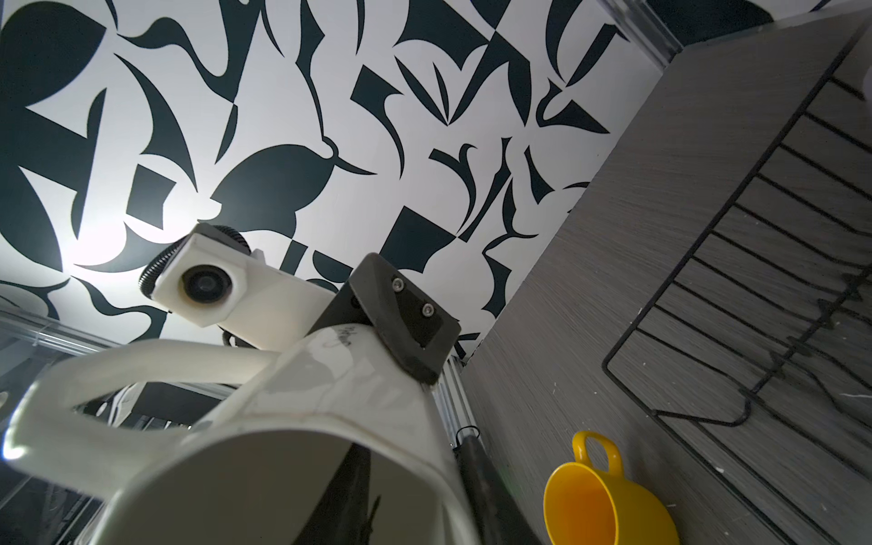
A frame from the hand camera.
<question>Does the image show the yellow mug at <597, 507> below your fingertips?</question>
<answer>Yes.</answer>
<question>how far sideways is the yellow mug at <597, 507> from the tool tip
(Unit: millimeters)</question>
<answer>Something like 184 mm to the right.</answer>
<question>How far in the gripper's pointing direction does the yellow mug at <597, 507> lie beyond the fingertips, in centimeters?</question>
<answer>12.2 cm forward.</answer>
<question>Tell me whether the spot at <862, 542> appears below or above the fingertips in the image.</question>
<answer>The spot at <862, 542> appears below the fingertips in the image.</answer>
